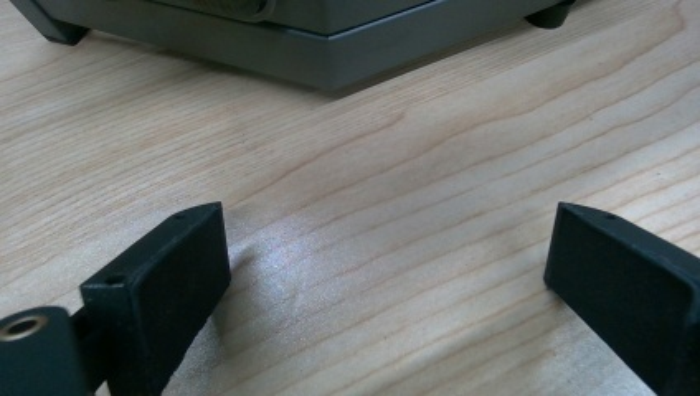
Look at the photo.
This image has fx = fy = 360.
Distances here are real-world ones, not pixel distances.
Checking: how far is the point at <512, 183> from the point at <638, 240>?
My estimate is 6.6cm.
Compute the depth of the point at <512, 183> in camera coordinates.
I'd estimate 13.8cm.
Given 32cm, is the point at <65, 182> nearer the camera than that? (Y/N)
Y
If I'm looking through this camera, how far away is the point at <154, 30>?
The camera is 14.7cm from the point at <154, 30>.
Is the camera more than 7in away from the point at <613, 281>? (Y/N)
N
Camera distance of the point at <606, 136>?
It's roughly 14.8cm from the lens.
